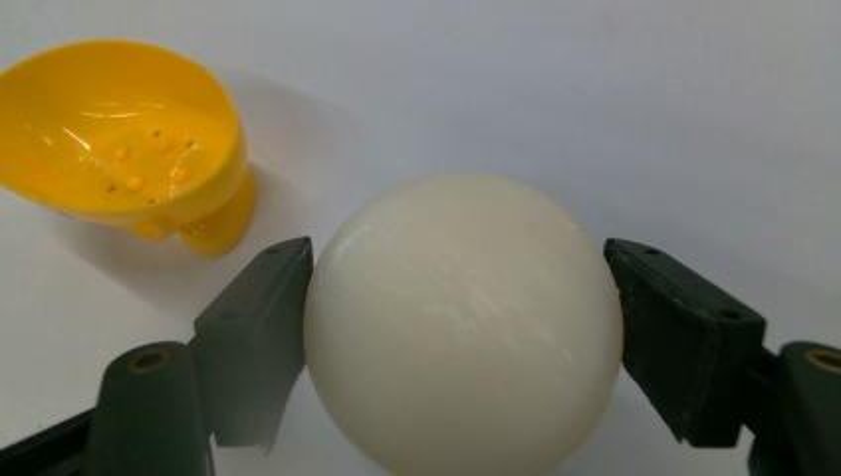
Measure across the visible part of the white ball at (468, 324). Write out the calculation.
Real size ≈ 6.0 cm
Endpoints: (306, 324), (621, 324)
Apparent size = 621 − 306 = 315 px
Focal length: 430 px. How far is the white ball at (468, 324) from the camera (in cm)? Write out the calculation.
Distance from the camera = focal length × real size ÷ apparent size = 430 × 6.0 ÷ 315 = 8.2 cm
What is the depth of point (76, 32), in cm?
28.1
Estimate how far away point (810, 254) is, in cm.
16.0
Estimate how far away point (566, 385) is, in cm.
7.4
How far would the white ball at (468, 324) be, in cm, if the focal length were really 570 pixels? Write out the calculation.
Distance from the camera = focal length × real size ÷ apparent size = 570 × 6.0 ÷ 315 = 10.9 cm
